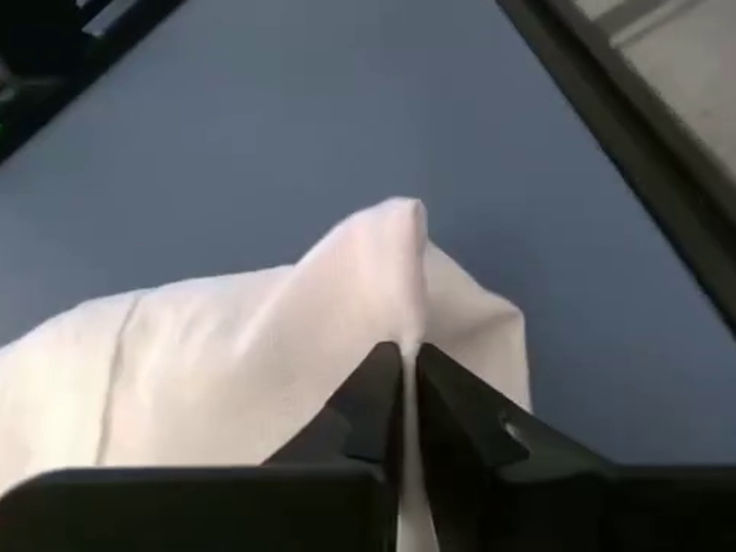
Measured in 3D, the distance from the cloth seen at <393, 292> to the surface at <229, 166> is 14.5 cm.
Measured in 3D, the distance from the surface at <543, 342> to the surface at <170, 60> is 27.4 cm.
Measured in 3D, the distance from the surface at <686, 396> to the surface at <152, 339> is 14.4 cm.
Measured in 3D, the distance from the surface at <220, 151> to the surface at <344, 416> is 19.5 cm.
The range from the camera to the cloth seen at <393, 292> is 11.3 cm.
